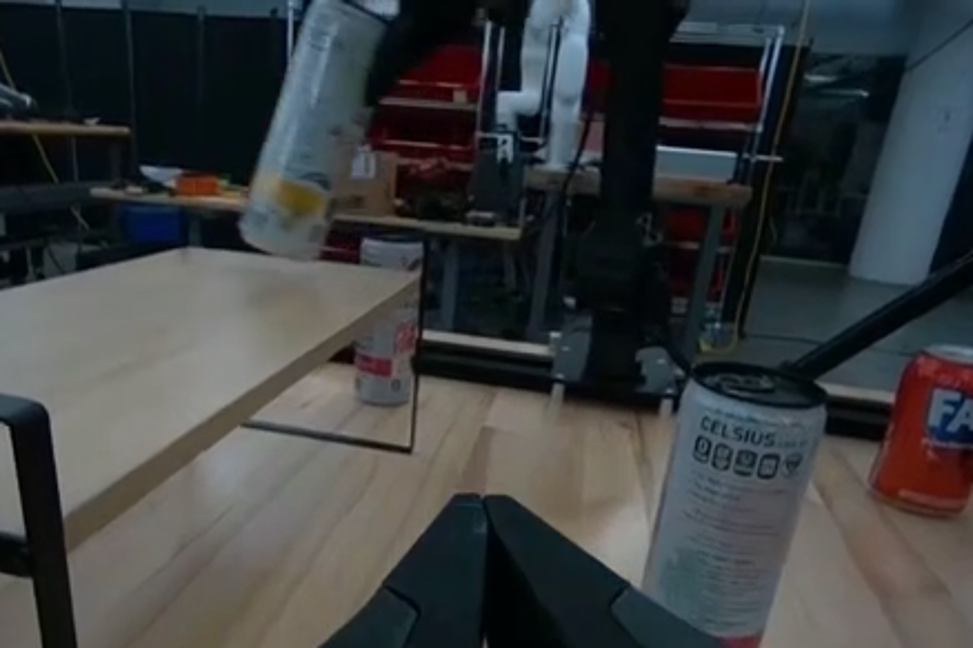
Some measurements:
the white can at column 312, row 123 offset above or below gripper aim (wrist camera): up: 0.068 m
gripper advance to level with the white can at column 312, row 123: 0.371 m
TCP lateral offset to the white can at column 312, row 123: left: 0.079 m
